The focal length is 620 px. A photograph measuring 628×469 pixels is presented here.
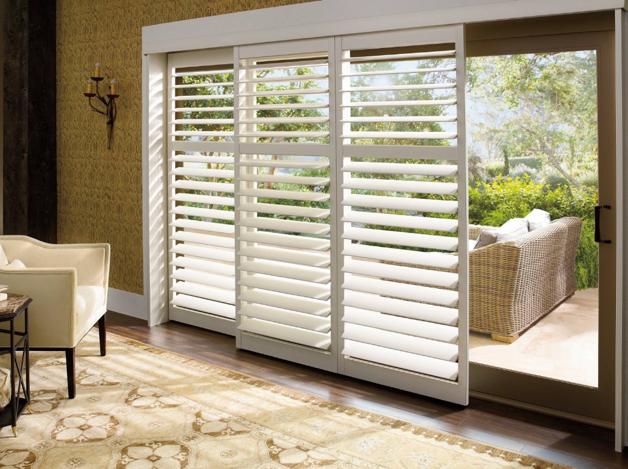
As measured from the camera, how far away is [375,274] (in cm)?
347

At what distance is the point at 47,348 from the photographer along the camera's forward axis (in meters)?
3.32

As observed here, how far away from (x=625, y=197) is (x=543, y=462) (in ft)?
3.98

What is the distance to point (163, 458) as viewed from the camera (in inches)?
107

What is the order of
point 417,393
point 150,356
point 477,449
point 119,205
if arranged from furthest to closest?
1. point 119,205
2. point 150,356
3. point 417,393
4. point 477,449

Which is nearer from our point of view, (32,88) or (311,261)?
(311,261)

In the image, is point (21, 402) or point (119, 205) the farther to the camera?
point (119, 205)

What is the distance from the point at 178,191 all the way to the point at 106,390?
6.04 ft

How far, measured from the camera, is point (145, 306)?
4945 mm

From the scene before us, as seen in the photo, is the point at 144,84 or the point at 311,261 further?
the point at 144,84

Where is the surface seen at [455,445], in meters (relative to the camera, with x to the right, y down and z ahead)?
(0.64, 0.95, 2.82)

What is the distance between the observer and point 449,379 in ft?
10.7

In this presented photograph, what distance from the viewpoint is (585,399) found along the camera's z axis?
305 centimetres

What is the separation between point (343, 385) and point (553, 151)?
172cm

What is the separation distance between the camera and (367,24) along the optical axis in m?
3.39

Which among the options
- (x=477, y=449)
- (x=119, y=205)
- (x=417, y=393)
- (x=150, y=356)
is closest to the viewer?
(x=477, y=449)

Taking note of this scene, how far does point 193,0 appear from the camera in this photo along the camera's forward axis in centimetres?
436

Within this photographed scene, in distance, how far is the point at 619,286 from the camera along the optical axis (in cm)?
275

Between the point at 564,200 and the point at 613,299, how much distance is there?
0.52 meters

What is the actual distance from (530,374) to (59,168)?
434 centimetres

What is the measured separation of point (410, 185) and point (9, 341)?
7.20ft

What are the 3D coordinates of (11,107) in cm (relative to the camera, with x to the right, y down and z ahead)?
(-266, -112, 546)

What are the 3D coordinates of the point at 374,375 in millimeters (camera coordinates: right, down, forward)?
(343, 800, 3554)
